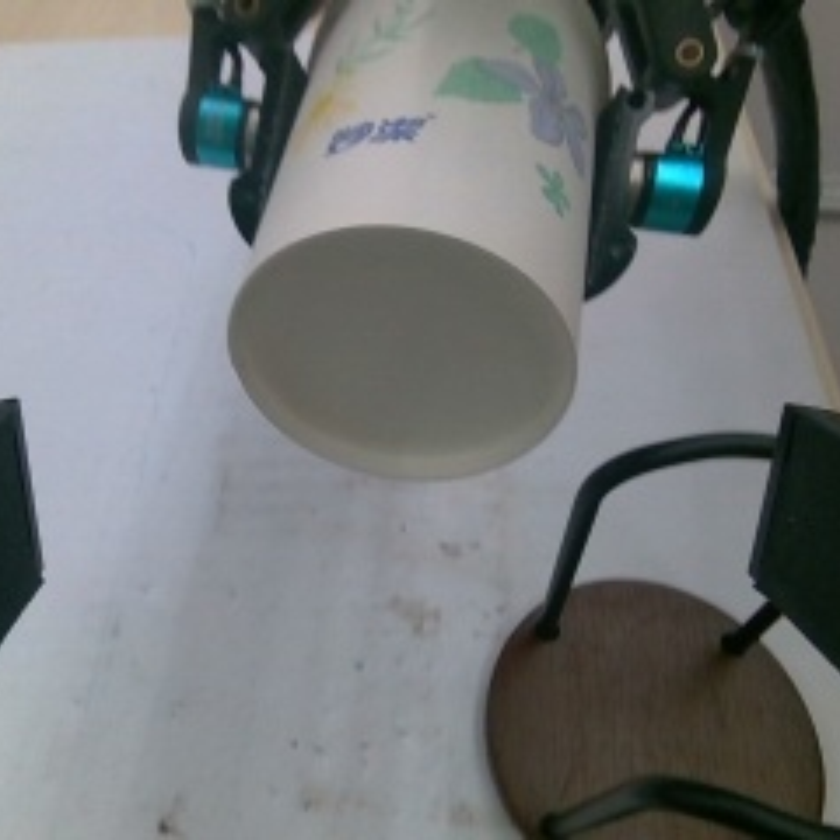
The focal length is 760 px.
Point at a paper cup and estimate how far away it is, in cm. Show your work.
Pixel: (411, 299)
Edges: (267, 215), (584, 251)
Apparent span = √((584 - 267)² + (251 - 215)²) = 319 px
Physical span ≈ 4.7 cm
Distance = focal length × physical span / apparent span = 760 × 4.7 / 319 = 11.2 cm
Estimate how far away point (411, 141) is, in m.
0.11
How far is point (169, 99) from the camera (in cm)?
49.8
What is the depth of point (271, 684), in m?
0.28
